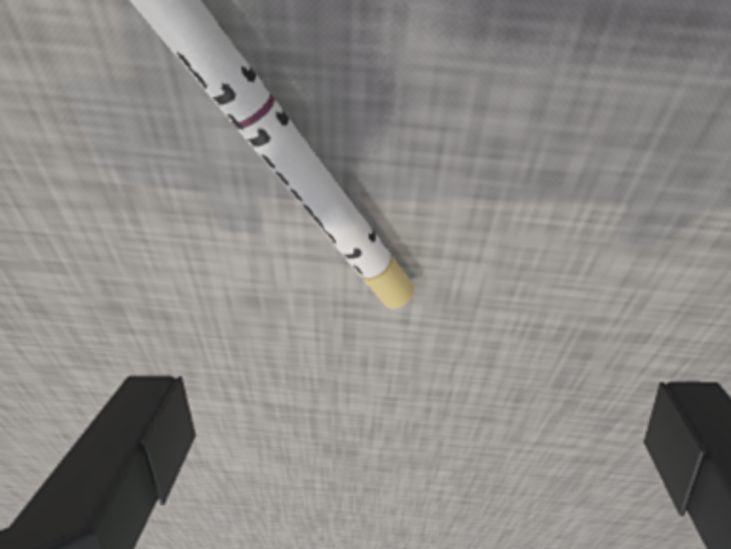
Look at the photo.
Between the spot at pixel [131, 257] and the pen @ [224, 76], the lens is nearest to the pen @ [224, 76].
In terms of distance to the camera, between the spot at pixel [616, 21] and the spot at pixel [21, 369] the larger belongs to the spot at pixel [21, 369].
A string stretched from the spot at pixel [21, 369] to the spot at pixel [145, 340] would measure 5.7 cm.
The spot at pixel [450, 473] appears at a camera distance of 23.5 cm.
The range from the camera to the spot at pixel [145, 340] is 17.7 cm.
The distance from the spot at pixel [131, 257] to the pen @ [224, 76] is 7.1 cm.
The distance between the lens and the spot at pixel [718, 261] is 12.7 cm.
